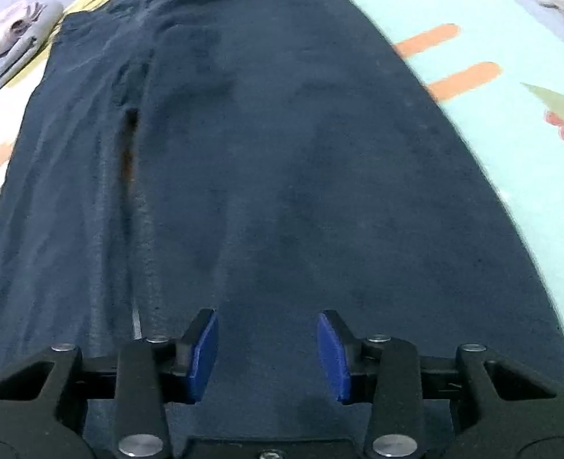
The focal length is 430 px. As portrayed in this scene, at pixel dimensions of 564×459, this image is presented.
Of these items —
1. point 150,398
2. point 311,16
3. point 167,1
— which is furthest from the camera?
point 167,1

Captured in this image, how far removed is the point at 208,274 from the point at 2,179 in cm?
43.3

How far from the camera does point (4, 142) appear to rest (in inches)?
23.51

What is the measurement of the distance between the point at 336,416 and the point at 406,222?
12.1 centimetres

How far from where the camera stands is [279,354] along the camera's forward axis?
25.1cm

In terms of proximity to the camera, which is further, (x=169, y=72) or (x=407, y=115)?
(x=169, y=72)

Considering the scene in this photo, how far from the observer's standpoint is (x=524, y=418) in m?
0.06

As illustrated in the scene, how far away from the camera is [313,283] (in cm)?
26.4

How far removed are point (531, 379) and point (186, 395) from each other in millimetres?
73

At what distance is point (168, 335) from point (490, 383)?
24.4 cm

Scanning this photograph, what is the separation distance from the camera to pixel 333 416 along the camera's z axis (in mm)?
223

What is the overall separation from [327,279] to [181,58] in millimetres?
284

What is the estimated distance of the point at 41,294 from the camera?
1.177 ft

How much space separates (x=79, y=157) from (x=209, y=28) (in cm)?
20.1

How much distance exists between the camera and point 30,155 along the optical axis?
1.644 ft

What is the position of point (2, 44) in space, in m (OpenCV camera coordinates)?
(-0.598, -0.399, 0.745)

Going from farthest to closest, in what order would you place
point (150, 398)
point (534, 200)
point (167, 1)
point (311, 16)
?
point (167, 1) → point (311, 16) → point (534, 200) → point (150, 398)

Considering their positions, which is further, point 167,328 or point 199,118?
point 199,118

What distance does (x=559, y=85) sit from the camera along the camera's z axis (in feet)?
0.86

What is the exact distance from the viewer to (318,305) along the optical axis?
10.12 inches

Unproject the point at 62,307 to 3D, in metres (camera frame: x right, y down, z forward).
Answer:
(-0.186, 0.066, 0.336)

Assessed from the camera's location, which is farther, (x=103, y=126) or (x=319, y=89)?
(x=103, y=126)

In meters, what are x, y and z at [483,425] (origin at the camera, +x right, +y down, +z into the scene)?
(0.032, 0.031, 0.059)
